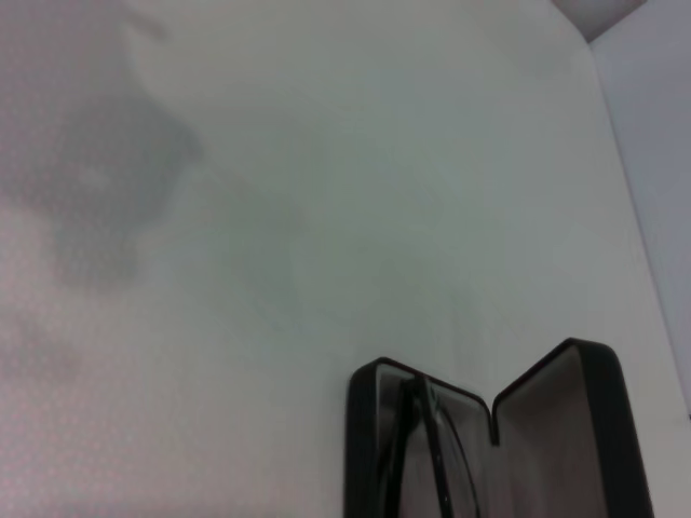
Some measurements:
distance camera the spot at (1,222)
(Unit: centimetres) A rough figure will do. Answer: about 17 cm
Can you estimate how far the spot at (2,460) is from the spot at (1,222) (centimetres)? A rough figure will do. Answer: about 6 cm
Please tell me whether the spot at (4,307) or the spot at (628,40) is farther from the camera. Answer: the spot at (628,40)
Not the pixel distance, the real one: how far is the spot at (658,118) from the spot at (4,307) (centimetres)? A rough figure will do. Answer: about 52 cm
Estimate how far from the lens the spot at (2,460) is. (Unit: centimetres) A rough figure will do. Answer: about 15 cm
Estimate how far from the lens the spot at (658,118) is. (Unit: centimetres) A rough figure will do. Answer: about 54 cm
